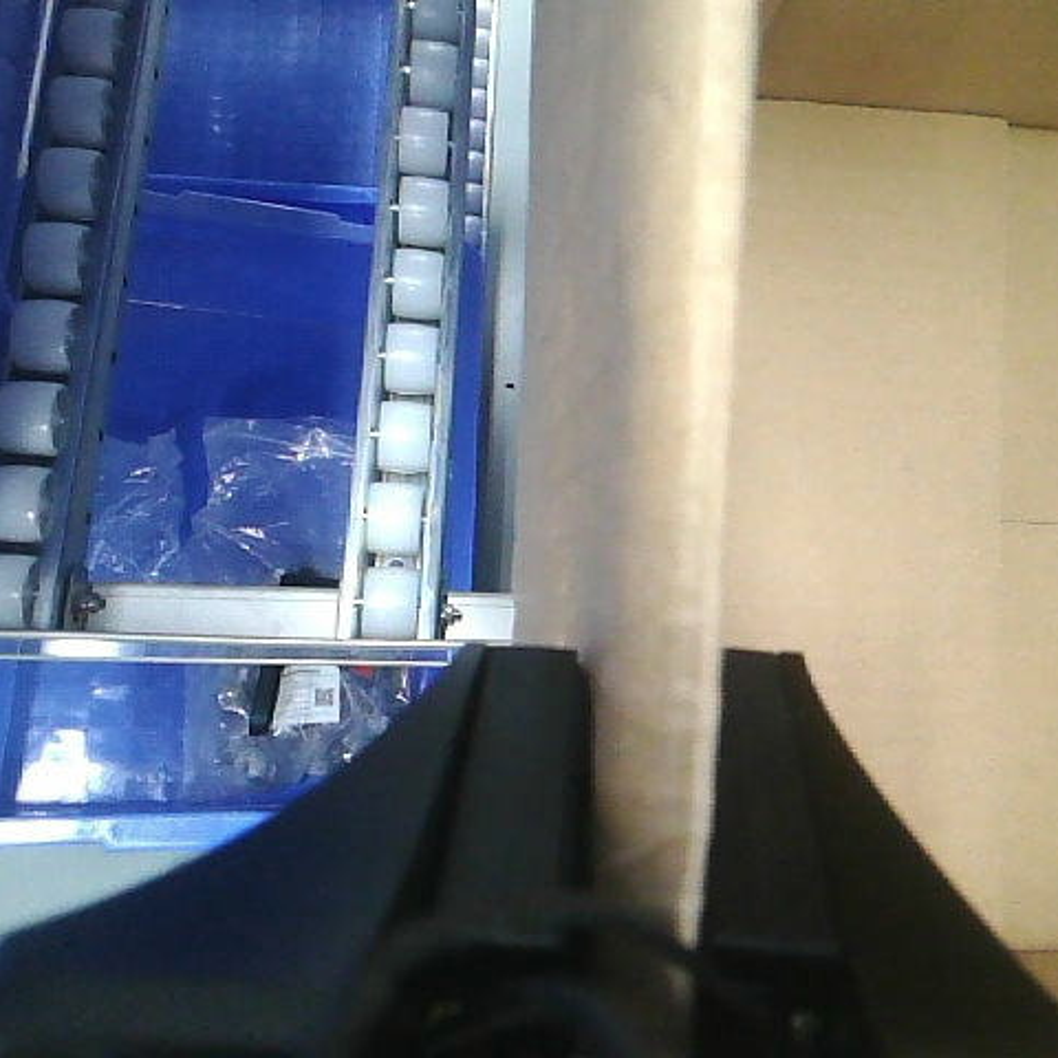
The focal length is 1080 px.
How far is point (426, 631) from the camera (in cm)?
44.5
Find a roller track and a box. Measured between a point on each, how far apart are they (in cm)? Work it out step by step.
Roller track: at (395, 331), depth ≈ 48.3 cm
Box: at (633, 331), depth ≈ 9.7 cm
Gap across the image ≈ 11.0 cm
Depth gap = 48.3 - 9.7 = 38.6 cm
Total distance = sqrt(gap across the image^2 + depth gap^2) = sqrt(11.0^2 + 38.6^2) = 40.1 cm
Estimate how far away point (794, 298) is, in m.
0.33
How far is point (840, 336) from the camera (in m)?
0.33
